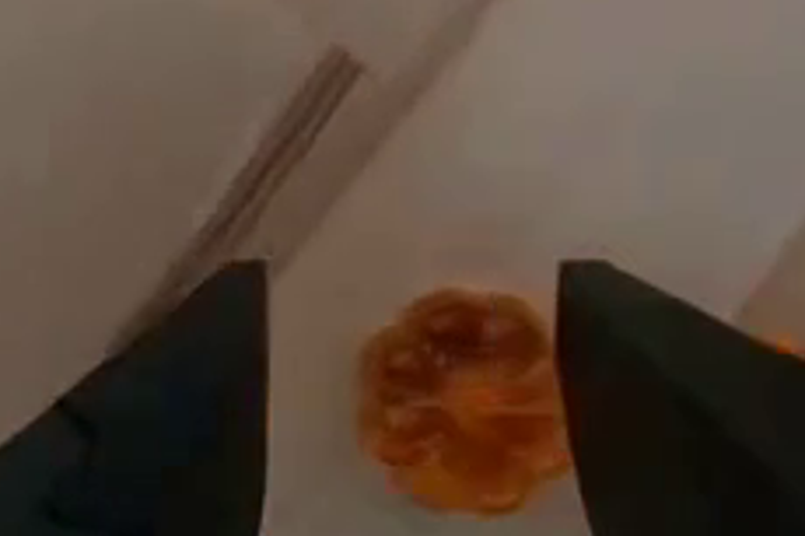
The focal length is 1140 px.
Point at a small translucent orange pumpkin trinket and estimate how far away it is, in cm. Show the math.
Location: (463, 432)
Edge pixels: (442, 291), (475, 512)
Apparent size = √((475 - 442)² + (512 - 291)²) = 223 px
Physical size ≈ 2.3 cm
Depth = focal length · physical size / apparent size = 1140 · 2.3 / 223 = 11.8 cm
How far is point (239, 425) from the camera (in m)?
0.083
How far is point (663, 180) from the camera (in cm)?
12.7
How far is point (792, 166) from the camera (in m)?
0.127
